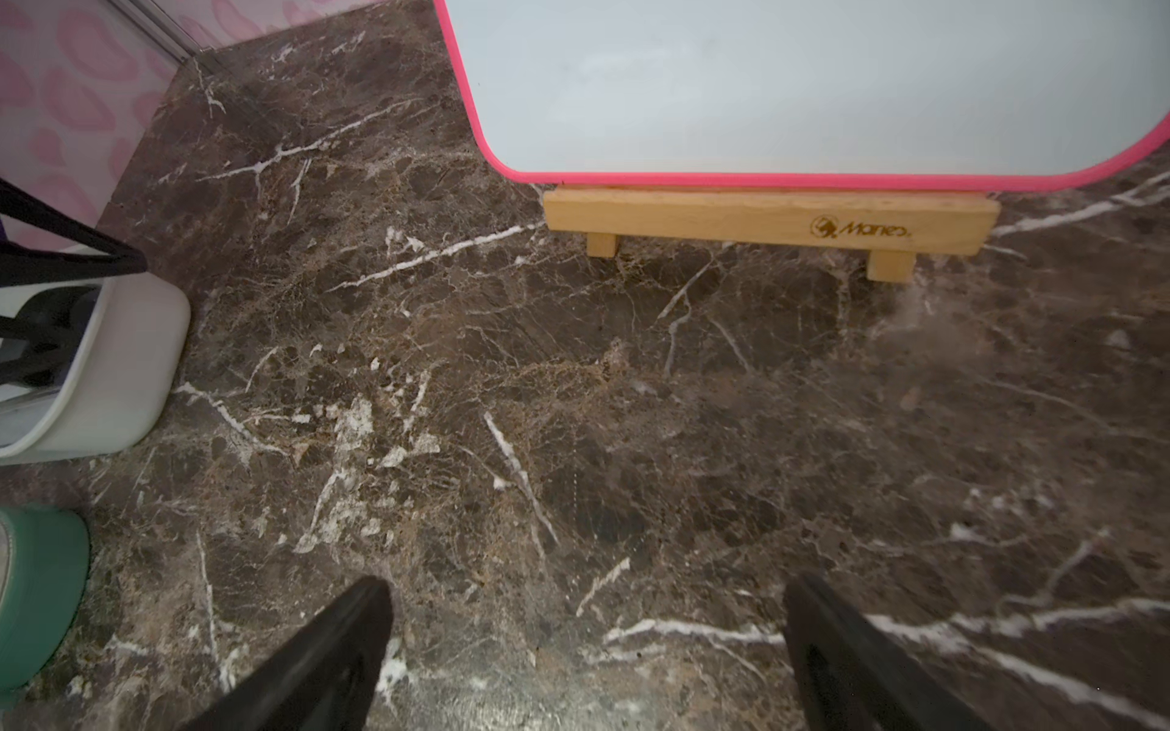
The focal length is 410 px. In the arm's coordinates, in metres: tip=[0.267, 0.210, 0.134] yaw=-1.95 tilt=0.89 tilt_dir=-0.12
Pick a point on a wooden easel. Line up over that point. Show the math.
Wooden easel: at (760, 214)
Where the gripper would land: (657, 572)
Offset right in the image ≈ 0.064 m
Offset up in the image ≈ 0.140 m
Image right, in the arm's axes = (cos(yaw), sin(yaw)) = (cos(-1.95), sin(-1.95)) = (-0.370, -0.929)
Image up, in the arm's axes = (-sin(yaw), cos(yaw)) = (0.929, -0.370)
Move = offset right * image right + offset up * image up = 0.064 * (-0.370, -0.929) + 0.140 * (0.929, -0.370) = (0.106, -0.111) m
New position = tip + move = (0.267, 0.210) + (0.106, -0.111) = (0.373, 0.099) m
Distance to move = sqrt(0.106^2 + (-0.111)^2) = 0.153 m
Already lined up (within 0.02 m)? 0.153 >= 0.02, so no
